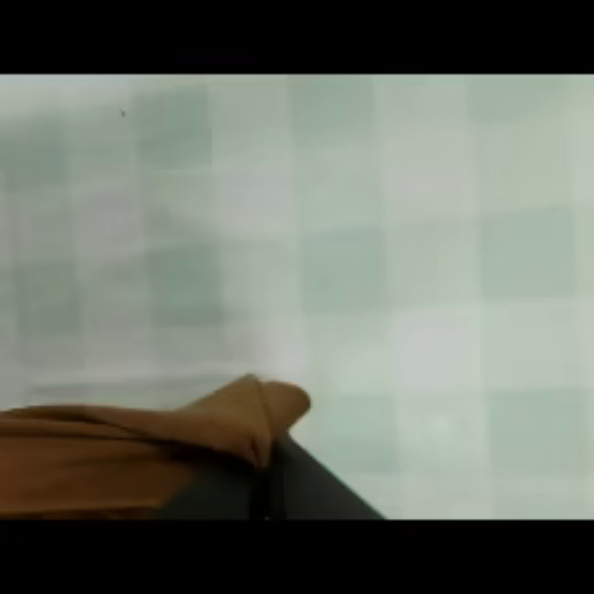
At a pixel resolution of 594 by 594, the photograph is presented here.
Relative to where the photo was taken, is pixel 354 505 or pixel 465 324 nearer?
pixel 354 505

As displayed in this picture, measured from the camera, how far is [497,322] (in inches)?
10.91

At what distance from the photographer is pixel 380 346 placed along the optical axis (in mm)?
285

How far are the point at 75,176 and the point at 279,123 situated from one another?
11.0 cm

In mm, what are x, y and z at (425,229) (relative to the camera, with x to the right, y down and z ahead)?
(78, -47, 282)

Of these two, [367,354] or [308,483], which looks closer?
[308,483]

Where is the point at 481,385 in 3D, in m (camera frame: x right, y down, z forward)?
(0.102, 0.025, 0.279)

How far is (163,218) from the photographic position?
0.31m

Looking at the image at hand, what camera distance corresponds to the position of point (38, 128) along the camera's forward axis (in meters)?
0.32

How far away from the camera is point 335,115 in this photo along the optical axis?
0.947ft

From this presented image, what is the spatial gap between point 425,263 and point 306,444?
10.4 centimetres

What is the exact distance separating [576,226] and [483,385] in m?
0.08

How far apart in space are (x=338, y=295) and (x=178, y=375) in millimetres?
88

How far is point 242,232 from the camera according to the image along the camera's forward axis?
30.0 centimetres

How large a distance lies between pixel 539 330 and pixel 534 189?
0.06m

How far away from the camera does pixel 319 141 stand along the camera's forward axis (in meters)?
0.29

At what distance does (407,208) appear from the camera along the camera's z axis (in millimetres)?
284

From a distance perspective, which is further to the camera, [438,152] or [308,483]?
[438,152]

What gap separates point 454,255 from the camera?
280mm

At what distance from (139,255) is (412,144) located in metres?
0.14

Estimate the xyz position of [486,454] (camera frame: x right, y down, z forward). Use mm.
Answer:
(103, 56, 275)
